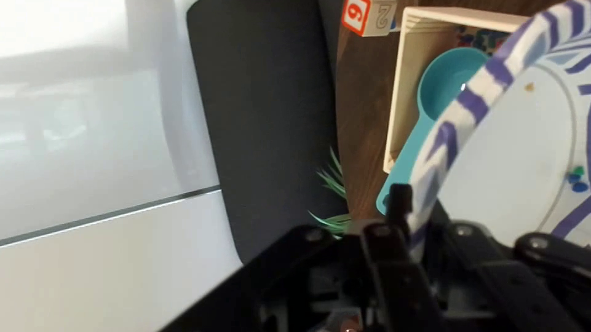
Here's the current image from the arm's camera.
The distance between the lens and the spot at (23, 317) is 138 centimeters.
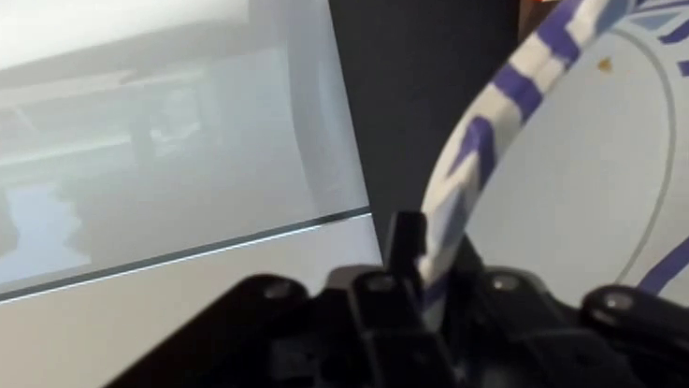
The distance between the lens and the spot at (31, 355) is 134 centimeters.
